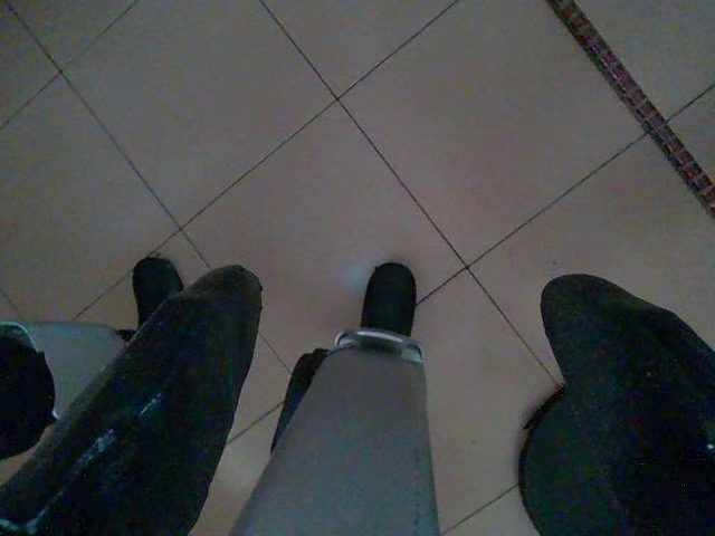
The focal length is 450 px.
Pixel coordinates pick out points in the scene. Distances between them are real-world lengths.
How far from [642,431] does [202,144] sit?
69.7 centimetres

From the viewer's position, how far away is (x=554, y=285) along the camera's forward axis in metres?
0.098

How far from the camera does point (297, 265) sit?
0.679m

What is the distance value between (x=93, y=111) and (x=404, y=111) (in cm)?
47.2

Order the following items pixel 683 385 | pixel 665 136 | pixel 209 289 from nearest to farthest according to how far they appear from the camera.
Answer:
pixel 683 385 < pixel 209 289 < pixel 665 136

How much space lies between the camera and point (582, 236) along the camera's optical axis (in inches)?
24.67

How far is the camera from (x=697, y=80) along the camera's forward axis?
23.28 inches

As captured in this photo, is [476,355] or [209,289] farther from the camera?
[476,355]

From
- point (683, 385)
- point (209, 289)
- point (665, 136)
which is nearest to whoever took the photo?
point (683, 385)

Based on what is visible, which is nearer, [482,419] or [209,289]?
[209,289]

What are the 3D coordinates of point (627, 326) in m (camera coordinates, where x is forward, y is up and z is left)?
(0.073, -0.010, -0.043)

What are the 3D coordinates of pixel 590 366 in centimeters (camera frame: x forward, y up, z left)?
(8.1, -1.9, -4.2)

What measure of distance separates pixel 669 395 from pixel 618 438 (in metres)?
0.014

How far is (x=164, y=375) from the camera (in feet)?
0.201

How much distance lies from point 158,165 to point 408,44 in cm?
40.9

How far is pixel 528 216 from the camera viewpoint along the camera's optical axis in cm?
63.3

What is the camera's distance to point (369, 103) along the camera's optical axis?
0.645m

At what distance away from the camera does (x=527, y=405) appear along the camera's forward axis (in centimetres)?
66.0

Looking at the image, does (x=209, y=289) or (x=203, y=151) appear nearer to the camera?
(x=209, y=289)

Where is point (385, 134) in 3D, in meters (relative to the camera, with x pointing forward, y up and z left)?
(0.647, 0.183, -0.040)

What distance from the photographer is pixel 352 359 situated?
276 mm

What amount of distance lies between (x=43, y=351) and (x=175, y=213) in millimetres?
347

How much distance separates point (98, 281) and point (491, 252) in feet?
1.966
